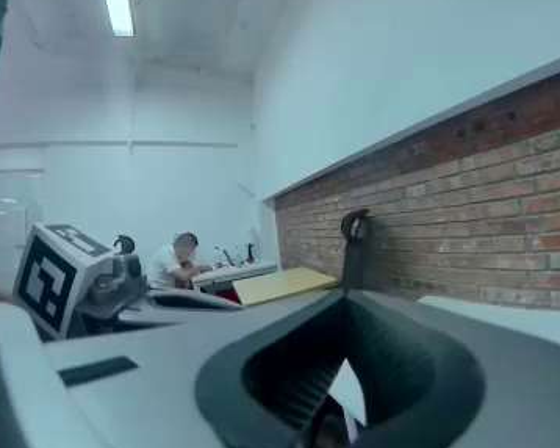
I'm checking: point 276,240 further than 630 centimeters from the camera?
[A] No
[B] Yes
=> A
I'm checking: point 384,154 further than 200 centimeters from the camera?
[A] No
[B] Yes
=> A
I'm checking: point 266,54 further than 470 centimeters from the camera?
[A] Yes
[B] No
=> B
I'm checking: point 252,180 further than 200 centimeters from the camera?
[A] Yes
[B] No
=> A
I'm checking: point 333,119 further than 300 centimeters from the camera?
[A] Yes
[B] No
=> B
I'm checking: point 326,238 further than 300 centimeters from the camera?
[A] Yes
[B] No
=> B
